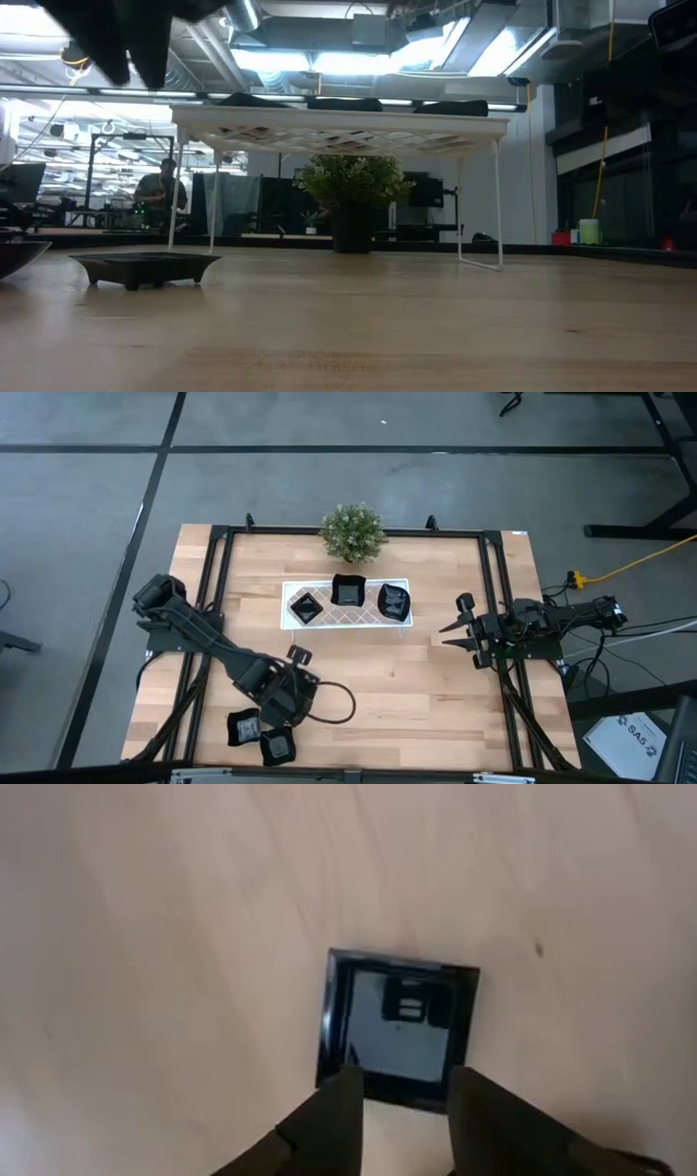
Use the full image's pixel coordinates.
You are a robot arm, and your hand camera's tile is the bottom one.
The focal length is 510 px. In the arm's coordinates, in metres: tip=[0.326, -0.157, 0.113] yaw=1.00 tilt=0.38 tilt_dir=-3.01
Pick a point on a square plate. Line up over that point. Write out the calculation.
Square plate: at (403, 1023)
Going straight down, the gripper lands at: (433, 1033)
Offset right in the image ≈ -0.013 m
Offset up in the image ≈ 0.004 m
Image right, in the arm's axes = (cos(yaw), sin(yaw)) = (cos(1.00), sin(1.00)) = (0.540, 0.841)
Image up, in the arm's axes = (-sin(yaw), cos(yaw)) = (-0.841, 0.540)
Move = offset right × image right + offset up × image up = -0.013 × (0.540, 0.841) + 0.004 × (-0.841, 0.540) = (-0.010, -0.009) m
Goal = tip + move = (0.326, -0.157) + (-0.010, -0.009) = (0.316, -0.166) m
Distance to move = √((-0.010)² + (-0.009)²) = 0.013 m
Lined up to begin with (within 0.02 m)? 0.013 < 0.02, so yes
